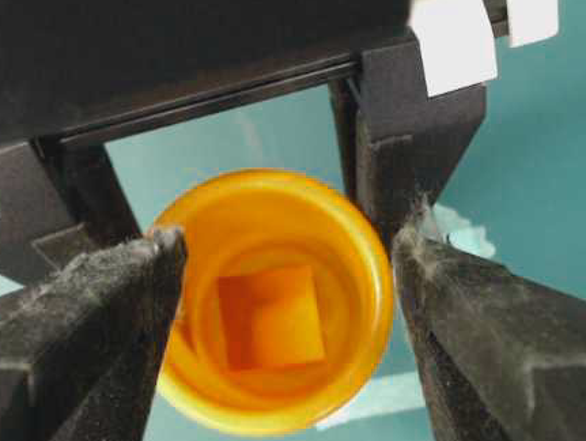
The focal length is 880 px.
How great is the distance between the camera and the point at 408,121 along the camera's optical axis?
6.85 inches

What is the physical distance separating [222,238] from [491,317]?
100 millimetres

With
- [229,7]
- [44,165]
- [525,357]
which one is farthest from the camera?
[44,165]

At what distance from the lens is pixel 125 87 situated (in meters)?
0.081

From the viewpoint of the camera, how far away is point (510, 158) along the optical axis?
314mm

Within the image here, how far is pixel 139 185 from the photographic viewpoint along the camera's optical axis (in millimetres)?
328

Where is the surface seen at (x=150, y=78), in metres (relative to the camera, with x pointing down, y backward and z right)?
(-0.013, -0.080, -0.013)

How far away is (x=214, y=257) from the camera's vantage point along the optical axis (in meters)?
0.202

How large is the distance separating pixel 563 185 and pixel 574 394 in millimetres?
235

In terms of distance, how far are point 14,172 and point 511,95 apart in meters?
0.204

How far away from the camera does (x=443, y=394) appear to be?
0.134 m

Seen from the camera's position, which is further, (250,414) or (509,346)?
(250,414)

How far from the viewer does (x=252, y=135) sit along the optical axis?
32.7cm

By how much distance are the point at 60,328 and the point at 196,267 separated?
91mm

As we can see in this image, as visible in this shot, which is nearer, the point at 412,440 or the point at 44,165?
the point at 44,165

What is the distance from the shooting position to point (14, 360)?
0.312ft

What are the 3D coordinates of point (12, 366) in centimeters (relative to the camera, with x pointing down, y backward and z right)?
(1.5, -9.4, -3.0)

